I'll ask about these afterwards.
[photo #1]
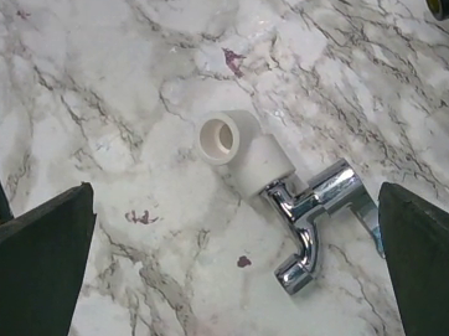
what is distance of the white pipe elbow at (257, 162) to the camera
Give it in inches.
around 11.9 inches
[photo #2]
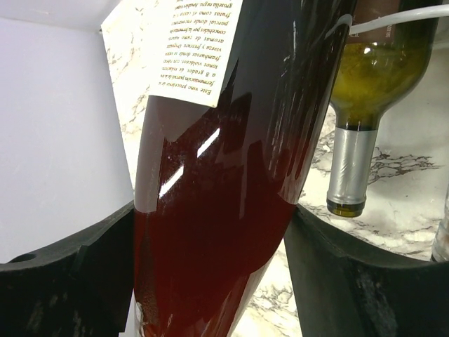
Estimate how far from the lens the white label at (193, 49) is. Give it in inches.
around 3.0 inches
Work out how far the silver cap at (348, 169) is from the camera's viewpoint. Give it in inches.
around 7.9 inches
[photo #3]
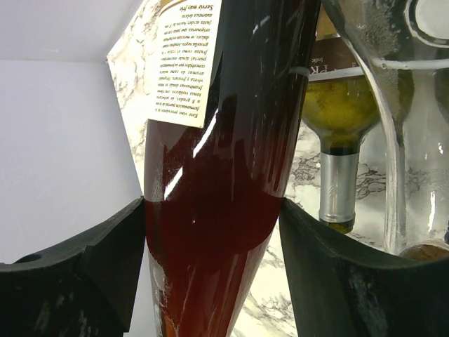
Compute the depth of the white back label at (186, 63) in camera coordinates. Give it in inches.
around 4.1 inches
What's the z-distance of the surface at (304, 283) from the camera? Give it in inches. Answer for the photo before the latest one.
around 4.3 inches
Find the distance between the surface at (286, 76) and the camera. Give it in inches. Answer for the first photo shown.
around 13.8 inches
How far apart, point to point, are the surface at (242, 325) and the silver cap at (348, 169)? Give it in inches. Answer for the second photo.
around 13.2 inches
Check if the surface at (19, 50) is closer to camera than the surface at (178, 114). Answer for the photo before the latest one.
no
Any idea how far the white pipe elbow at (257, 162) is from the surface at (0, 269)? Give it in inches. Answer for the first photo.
around 8.4 inches
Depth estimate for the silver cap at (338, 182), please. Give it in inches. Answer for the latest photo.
around 8.5 inches
